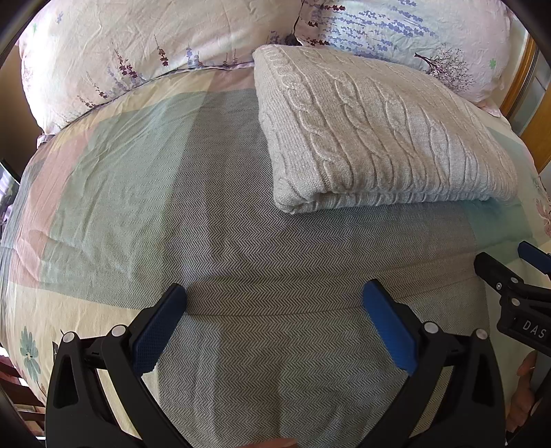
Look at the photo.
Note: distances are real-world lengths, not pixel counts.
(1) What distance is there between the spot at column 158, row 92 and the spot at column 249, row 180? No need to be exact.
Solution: About 205 mm apart.
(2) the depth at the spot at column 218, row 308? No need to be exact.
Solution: 100 mm or so.
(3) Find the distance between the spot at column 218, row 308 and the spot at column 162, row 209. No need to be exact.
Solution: I'd say 74 mm.
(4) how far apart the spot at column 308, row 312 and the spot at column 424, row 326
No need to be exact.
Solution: About 57 mm, straight-line.
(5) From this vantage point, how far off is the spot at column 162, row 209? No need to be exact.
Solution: Depth: 124 mm.
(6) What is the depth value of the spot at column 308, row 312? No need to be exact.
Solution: I'd estimate 99 mm.
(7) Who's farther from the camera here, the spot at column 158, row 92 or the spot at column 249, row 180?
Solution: It would be the spot at column 158, row 92.
